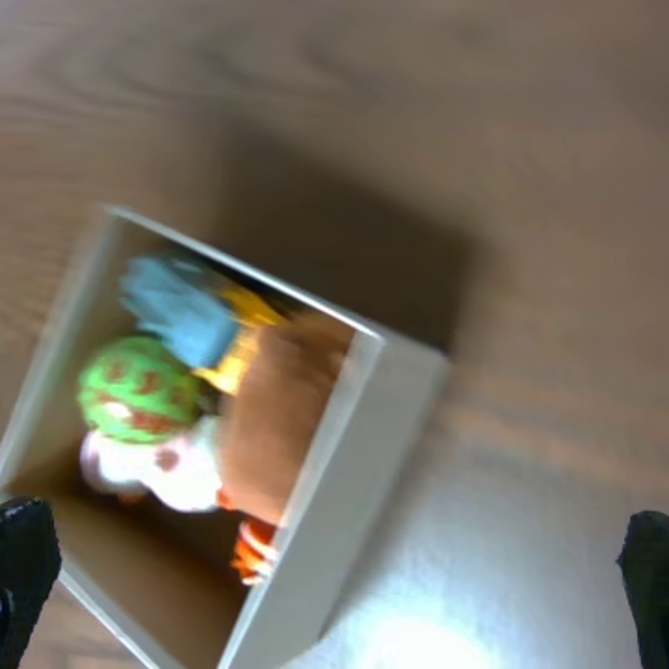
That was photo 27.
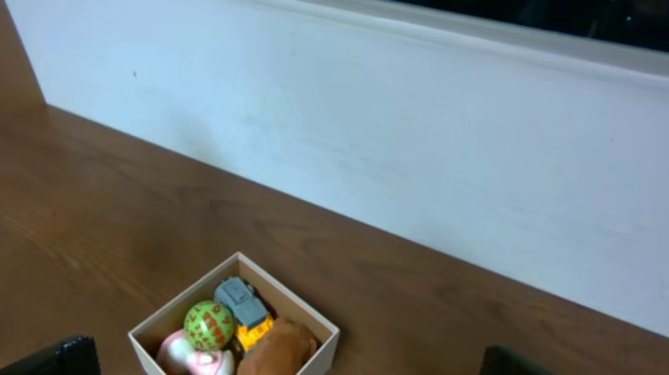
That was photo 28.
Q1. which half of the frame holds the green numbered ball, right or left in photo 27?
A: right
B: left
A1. B

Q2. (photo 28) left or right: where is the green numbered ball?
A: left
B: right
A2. A

